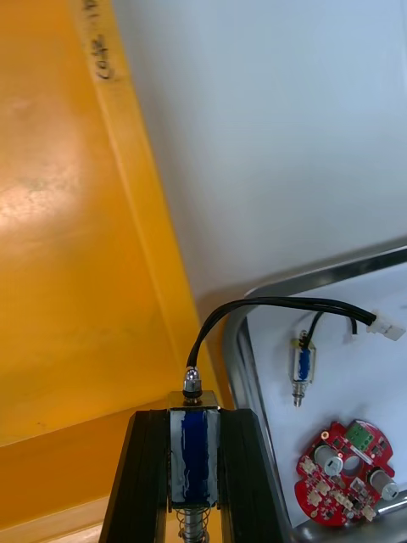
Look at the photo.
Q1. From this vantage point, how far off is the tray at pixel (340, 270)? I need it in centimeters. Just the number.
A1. 21.0

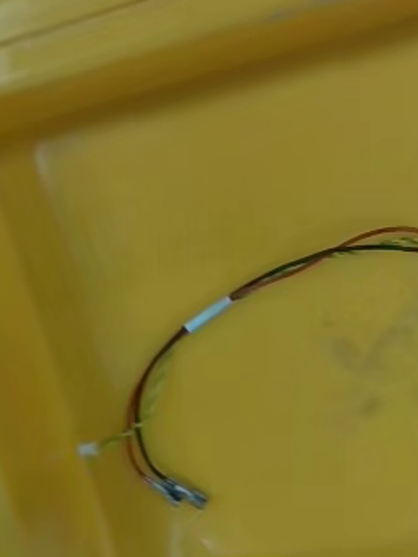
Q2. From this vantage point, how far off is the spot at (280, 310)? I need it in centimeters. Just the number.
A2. 28.0

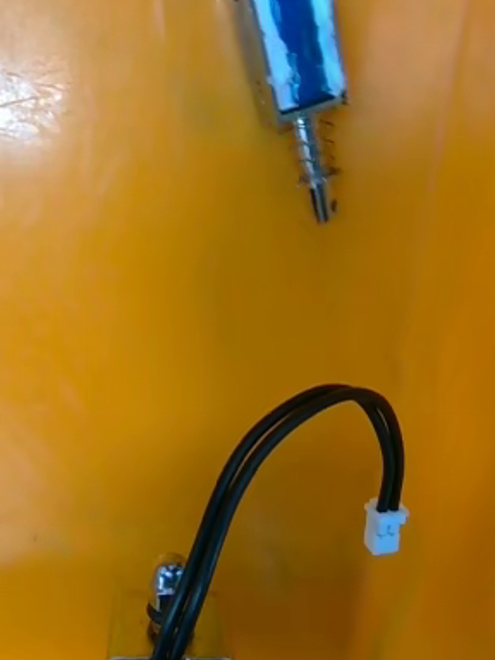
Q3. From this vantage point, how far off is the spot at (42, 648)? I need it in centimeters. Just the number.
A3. 17.8

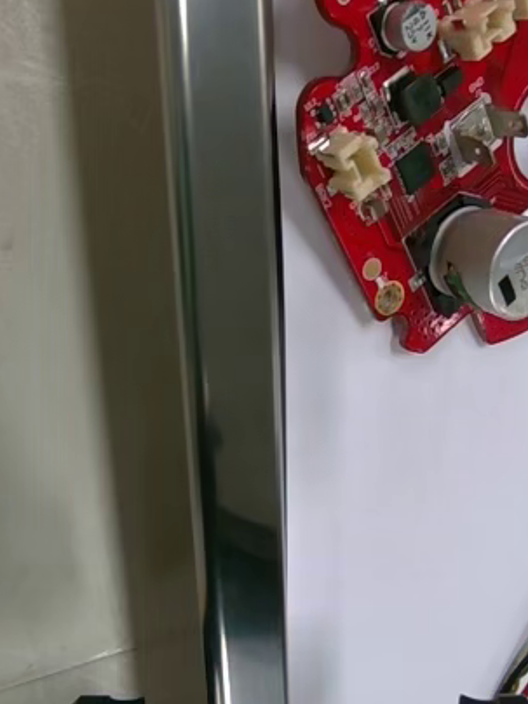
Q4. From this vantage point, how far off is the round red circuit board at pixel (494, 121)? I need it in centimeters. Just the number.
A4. 11.0

